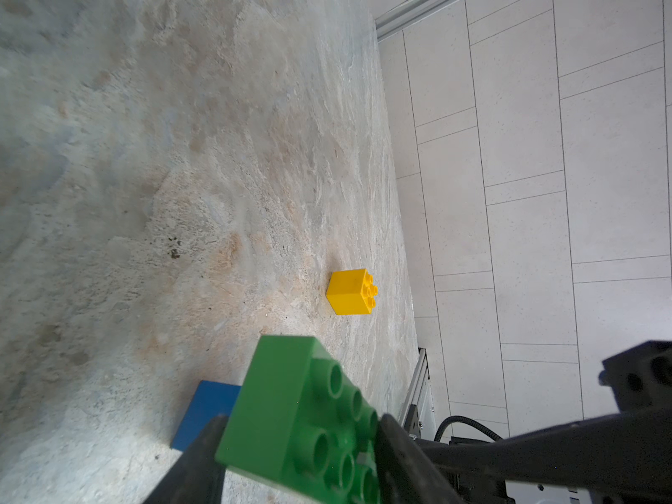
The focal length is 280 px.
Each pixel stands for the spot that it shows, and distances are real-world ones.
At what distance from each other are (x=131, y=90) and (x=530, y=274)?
728 mm

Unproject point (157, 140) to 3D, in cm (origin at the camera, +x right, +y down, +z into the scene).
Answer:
(-8.8, -5.1, 13.1)

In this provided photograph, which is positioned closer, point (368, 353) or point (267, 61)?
point (267, 61)

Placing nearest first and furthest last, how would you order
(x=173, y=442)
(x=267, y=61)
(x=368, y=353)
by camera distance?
(x=173, y=442) < (x=267, y=61) < (x=368, y=353)

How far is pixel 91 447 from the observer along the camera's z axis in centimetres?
9.0

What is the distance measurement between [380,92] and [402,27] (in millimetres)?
179

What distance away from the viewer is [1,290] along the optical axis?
75 mm

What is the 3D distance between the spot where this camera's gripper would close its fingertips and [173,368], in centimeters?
7.3

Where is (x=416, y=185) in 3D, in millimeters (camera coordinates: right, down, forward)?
(183, -143, 697)

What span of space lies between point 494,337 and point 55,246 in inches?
30.30

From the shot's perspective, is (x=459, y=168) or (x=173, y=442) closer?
(x=173, y=442)

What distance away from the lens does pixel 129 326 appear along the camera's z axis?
108 millimetres

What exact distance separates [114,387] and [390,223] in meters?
0.497

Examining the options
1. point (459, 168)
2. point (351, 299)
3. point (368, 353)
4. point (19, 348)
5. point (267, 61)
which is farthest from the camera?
point (459, 168)

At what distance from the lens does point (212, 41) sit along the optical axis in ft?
0.572

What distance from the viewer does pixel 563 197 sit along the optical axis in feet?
1.998

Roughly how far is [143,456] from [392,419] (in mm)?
105

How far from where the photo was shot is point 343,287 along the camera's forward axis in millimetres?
276

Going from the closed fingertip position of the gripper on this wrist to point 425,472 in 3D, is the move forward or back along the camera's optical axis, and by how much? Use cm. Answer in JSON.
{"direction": "back", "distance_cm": 2.5}

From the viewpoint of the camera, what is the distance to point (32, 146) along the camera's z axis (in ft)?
0.285

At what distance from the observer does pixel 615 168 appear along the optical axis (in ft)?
1.904

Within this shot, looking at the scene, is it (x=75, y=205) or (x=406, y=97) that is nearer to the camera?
(x=75, y=205)

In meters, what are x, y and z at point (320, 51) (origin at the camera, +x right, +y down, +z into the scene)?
(-0.021, -0.213, 0.331)

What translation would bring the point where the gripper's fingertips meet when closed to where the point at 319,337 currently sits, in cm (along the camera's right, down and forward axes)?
(-0.5, 1.9, 16.3)

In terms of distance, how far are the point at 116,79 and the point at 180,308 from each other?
3.97 inches

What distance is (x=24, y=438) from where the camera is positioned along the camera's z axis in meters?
0.075

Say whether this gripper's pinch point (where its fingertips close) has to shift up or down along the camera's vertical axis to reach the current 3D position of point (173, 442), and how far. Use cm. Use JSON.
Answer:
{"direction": "down", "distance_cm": 2.8}
